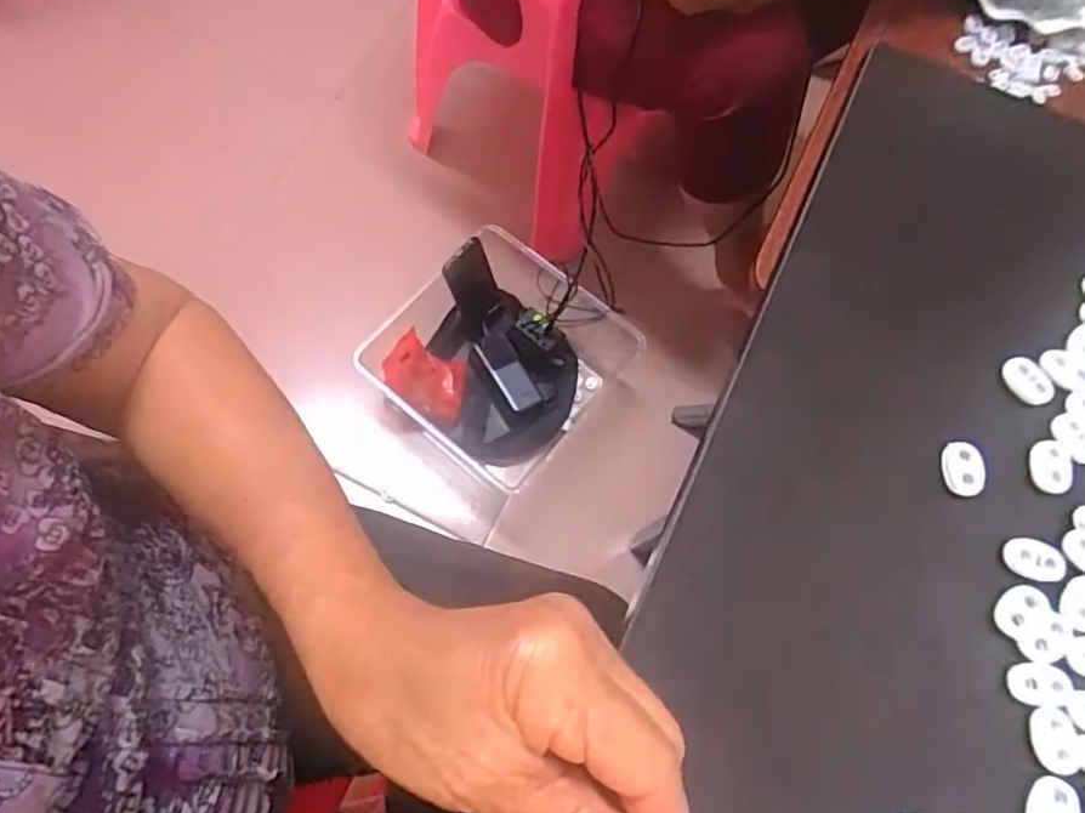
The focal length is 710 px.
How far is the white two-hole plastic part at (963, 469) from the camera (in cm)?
30.1
